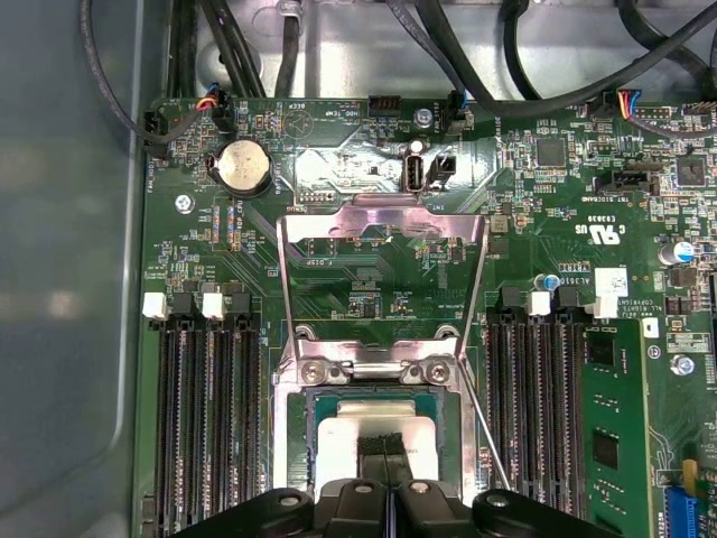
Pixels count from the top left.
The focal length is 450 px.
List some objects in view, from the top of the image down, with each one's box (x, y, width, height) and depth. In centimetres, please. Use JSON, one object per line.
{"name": "black cable", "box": [418, 0, 299, 118], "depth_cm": 16.5}
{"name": "black cable", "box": [213, 0, 53, 98], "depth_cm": 18.9}
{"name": "black cable", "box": [617, 0, 99, 99], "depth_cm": 17.2}
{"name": "black cable", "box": [385, 0, 80, 93], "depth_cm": 13.6}
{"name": "black cable", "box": [499, 0, 42, 100], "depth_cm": 18.6}
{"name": "black cable", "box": [199, 0, 52, 98], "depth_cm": 18.9}
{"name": "black cable", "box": [178, 0, 20, 98], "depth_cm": 19.4}
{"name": "black cable", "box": [274, 17, 26, 81], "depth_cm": 19.4}
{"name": "green motherboard", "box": [134, 98, 583, 440], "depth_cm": 16.0}
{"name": "black cable", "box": [627, 117, 90, 23], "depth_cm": 16.5}
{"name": "black usb port", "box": [403, 155, 22, 37], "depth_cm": 16.5}
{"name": "black memory slot", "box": [486, 323, 19, 162], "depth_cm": 16.8}
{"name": "black memory slot", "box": [533, 324, 24, 183], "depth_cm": 16.8}
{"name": "black memory slot", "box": [513, 324, 19, 173], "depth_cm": 16.4}
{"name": "black memory slot", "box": [155, 330, 21, 207], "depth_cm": 16.2}
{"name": "black memory slot", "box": [211, 330, 22, 183], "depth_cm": 16.6}
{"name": "black memory slot", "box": [236, 331, 25, 171], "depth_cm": 16.7}
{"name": "blue connector", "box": [667, 486, 31, 52], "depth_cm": 16.1}

